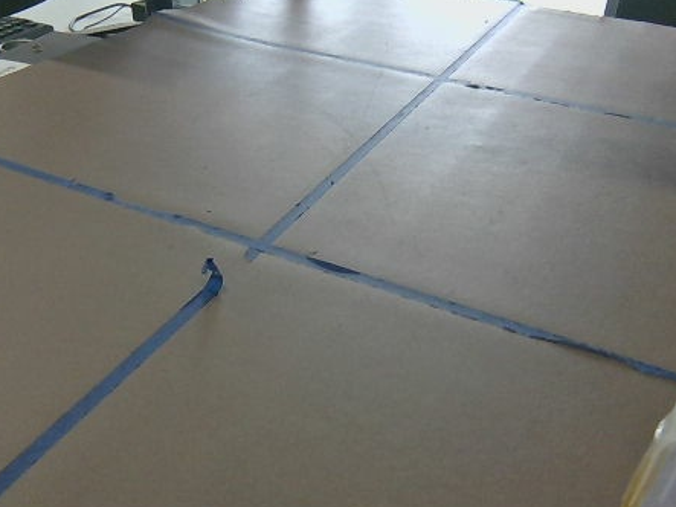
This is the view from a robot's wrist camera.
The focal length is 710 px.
<question>What's the depth to point (656,113)?
Options: 19 inches | 47 inches | 30 inches | 73 inches</question>
<answer>30 inches</answer>
<question>What's the range from the camera to point (380,465)?
Options: 34 inches | 14 inches | 21 inches | 53 inches</question>
<answer>14 inches</answer>
<question>distance camera point (620,274)
Options: 20 inches | 11 inches</question>
<answer>20 inches</answer>
<question>What is the distance between the camera and point (115,355)?
Options: 16 inches | 10 inches</question>
<answer>16 inches</answer>
<question>Which is the far one, point (661,119) or point (63,451)?
Options: point (63,451) | point (661,119)</question>
<answer>point (661,119)</answer>
<question>Compute the depth of point (672,34) in camera coordinates.
Options: 60 inches | 91 inches | 40 inches | 136 inches</question>
<answer>40 inches</answer>
<question>Checking: how far is point (63,451) from point (656,113)?
Options: 97 inches | 27 inches | 186 inches | 51 inches</question>
<answer>27 inches</answer>
